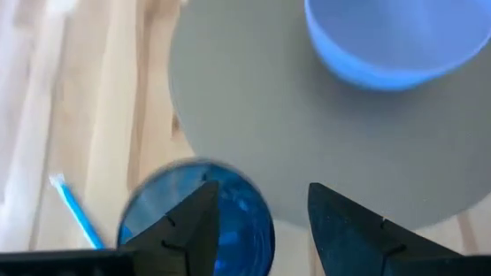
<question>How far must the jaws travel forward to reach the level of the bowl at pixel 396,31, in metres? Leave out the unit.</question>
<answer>0.214</answer>
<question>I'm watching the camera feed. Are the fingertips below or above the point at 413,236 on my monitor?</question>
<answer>above</answer>
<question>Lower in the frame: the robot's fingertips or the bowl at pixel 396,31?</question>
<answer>the robot's fingertips</answer>
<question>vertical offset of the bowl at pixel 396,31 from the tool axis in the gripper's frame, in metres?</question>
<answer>up by 0.065</answer>
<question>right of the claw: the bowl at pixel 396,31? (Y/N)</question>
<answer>Y</answer>
